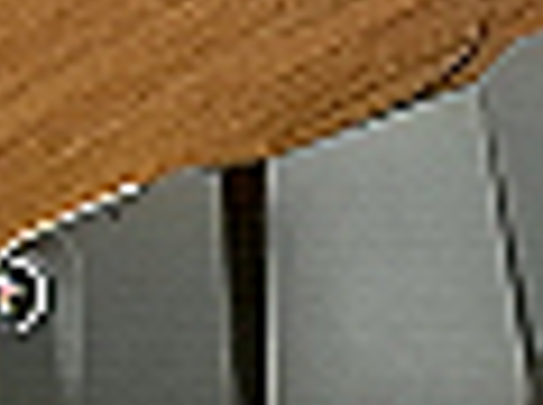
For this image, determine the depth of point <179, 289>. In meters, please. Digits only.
0.569
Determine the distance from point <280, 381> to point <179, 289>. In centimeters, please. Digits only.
9.3
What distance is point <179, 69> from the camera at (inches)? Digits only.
37.5
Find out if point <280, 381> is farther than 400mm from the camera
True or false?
True.
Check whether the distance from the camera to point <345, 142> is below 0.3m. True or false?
False.
